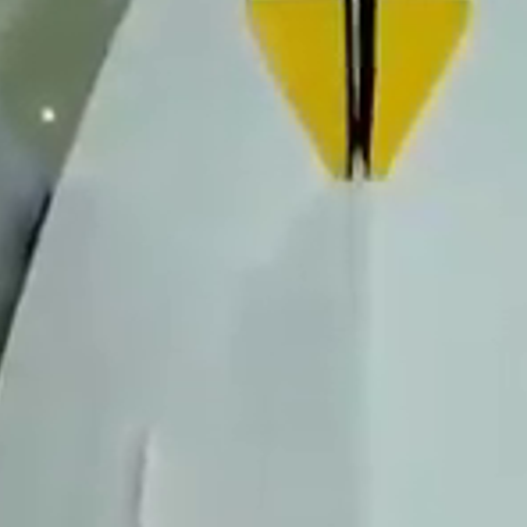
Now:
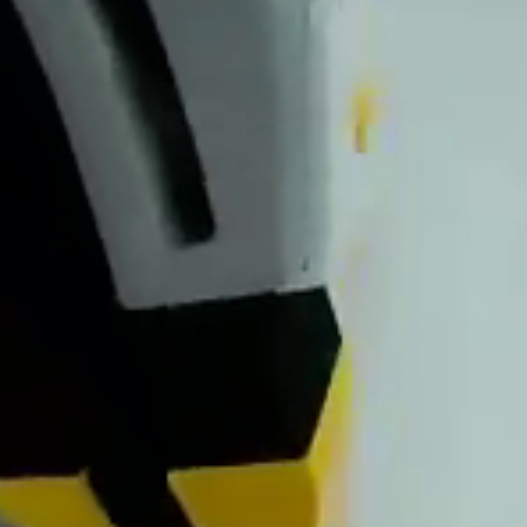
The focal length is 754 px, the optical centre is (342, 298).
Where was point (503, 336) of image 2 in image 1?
[422, 314]
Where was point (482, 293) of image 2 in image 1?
[409, 272]
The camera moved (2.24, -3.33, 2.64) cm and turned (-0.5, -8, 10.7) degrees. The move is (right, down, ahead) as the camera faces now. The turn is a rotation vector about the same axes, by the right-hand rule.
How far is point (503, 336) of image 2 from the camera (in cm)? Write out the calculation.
Match in image 1: (422, 314)
Lens distortion: small
Corrected for the turn = (422, 314) rotated by (0.5, 8, -10.7) degrees = (531, 282)
Disparity in y = 282 − 336 = -54 px
Pixels from centre = 282 − 298 = -16 px
Depth = (focal length × move down − pixels from centre × move ahead) / disparity = (754 × (-3.33) − (-16) × 2.64) / (-54) = (-2510.82 − (-42.24)) / (-54) = -2468.58 / (-54) = 45.7 cm
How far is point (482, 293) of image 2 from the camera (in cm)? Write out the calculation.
Match in image 1: (409, 272)
Lens distortion: small
Corrected for the turn = (409, 272) rotated by (0.5, 8, -10.7) degrees = (510, 243)
Disparity in y = 243 − 293 = -50 px
Pixels from centre = 243 − 298 = -55 px
Depth = (focal length × move down − pixels from centre × move ahead) / disparity = (754 × (-3.33) − (-55) × 2.64) / (-50) = (-2510.82 − (-145.2)) / (-50) = -2365.62 / (-50) = 47.3 cm
